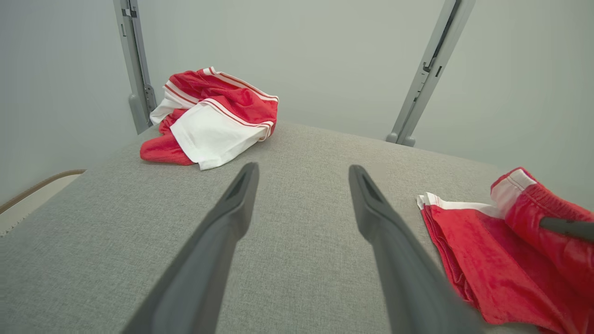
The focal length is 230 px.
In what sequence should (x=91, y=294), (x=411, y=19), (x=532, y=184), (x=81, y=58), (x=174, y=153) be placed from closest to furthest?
1. (x=91, y=294)
2. (x=532, y=184)
3. (x=174, y=153)
4. (x=81, y=58)
5. (x=411, y=19)

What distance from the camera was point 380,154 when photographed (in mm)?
437

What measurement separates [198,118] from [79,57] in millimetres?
501

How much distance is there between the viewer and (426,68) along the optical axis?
0.73 m

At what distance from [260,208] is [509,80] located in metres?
0.91

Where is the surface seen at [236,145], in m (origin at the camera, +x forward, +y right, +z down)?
(0.344, -0.091, -0.022)

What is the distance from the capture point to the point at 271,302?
204 millimetres

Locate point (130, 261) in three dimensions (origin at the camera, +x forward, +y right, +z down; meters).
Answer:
(0.214, -0.163, 0.100)

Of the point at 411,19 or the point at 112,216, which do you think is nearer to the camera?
the point at 112,216

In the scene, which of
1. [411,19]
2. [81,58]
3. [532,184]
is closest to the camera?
[532,184]

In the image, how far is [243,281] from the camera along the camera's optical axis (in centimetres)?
21.5

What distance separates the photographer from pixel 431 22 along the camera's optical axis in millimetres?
661

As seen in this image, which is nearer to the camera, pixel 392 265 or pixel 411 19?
pixel 392 265

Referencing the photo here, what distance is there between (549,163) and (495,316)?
101.9cm

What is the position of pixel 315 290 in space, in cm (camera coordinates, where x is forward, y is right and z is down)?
(21.7, 1.8, 12.7)

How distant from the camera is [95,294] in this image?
7.42 inches

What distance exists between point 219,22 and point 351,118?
566 mm

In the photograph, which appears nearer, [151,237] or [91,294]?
[91,294]

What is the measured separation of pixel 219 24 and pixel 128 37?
0.29 m

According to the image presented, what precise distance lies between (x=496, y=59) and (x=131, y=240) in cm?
100.2

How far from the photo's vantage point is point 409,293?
2.22 inches

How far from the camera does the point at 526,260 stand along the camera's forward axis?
241mm

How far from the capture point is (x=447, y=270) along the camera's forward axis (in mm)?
237
